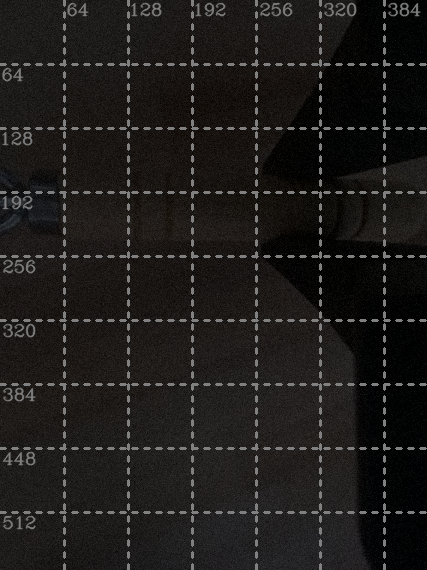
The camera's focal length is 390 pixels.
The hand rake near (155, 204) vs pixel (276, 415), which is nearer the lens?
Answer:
the hand rake near (155, 204)
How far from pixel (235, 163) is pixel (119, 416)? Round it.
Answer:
4 inches
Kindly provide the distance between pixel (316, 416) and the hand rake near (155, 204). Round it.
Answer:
5 inches
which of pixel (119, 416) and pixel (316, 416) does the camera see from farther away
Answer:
pixel (316, 416)
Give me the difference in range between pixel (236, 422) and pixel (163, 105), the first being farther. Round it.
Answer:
2 inches
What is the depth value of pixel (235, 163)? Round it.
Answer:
5 inches
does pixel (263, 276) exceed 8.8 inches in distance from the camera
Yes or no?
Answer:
no
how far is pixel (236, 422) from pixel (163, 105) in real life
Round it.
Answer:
5 inches
